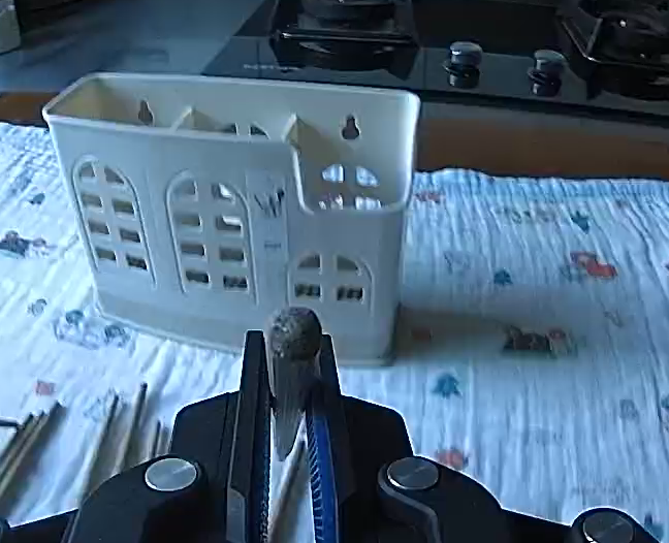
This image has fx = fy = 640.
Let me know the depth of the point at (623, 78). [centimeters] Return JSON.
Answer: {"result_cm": 77.9}
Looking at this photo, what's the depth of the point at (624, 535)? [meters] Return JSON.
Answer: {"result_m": 0.069}
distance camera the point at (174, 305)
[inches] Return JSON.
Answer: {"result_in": 14.5}
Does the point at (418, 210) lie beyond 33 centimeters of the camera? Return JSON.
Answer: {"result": true}
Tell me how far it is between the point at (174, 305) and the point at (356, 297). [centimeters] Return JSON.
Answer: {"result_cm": 10.9}
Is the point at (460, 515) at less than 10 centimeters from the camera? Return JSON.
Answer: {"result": true}
